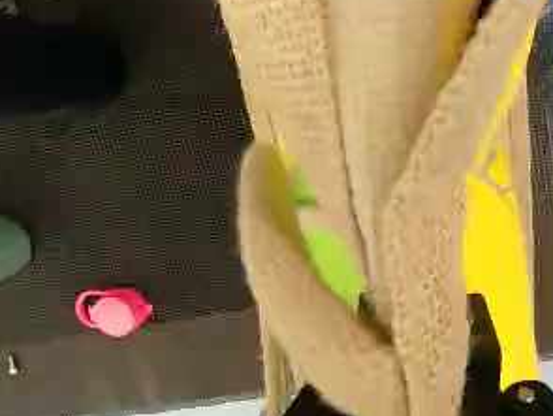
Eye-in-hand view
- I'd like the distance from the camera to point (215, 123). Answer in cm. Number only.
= 50.2
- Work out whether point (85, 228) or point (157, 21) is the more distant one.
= point (85, 228)
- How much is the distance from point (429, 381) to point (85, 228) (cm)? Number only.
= 54.3
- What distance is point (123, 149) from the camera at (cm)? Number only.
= 54.3
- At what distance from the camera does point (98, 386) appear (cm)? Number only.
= 64.2
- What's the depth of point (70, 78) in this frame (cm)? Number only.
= 44.9
